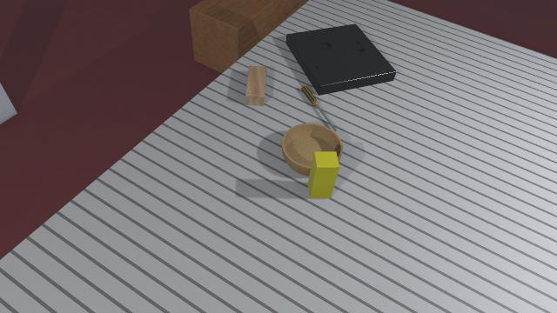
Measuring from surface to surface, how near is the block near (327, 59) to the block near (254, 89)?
About 8.9 centimeters
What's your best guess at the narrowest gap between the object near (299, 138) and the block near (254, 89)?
About 10.5 centimeters
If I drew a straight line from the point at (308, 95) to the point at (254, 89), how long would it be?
About 11.7 centimeters
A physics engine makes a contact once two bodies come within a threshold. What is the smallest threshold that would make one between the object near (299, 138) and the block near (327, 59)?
About 12.2 centimeters
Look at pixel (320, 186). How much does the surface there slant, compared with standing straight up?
About 0 degrees
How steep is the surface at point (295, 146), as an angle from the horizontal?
About 0 degrees
